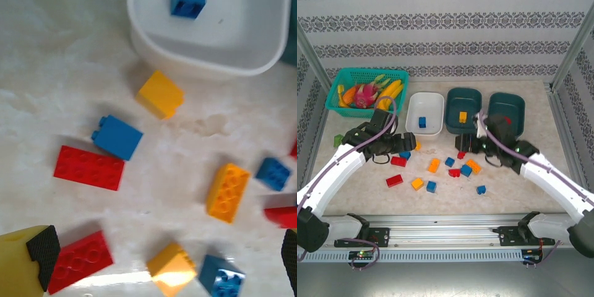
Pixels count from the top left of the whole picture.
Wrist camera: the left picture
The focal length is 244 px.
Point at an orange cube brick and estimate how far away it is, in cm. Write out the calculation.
Position in the image: (160, 93)
Edge pixels: (144, 83), (176, 109)
Size in the image = √((176 - 144)² + (109 - 83)²) = 41 px
Real size ≈ 4.1 cm
Distance = focal length × real size / size in the image = 244 × 4.1 / 41 = 24.4 cm
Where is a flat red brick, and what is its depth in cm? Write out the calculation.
Position in the image: (89, 167)
Edge pixels: (57, 160), (121, 175)
Size in the image = √((121 - 57)² + (175 - 160)²) = 66 px
Real size ≈ 6.3 cm
Distance = focal length × real size / size in the image = 244 × 6.3 / 66 = 23.3 cm
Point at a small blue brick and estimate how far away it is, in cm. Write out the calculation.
Position in the image: (117, 136)
Edge pixels: (99, 128), (136, 148)
Size in the image = √((136 - 99)² + (148 - 128)²) = 42 px
Real size ≈ 4.0 cm
Distance = focal length × real size / size in the image = 244 × 4.0 / 42 = 23.2 cm
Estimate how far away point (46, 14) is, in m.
0.249
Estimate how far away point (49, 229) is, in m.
0.088
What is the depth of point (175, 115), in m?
0.284
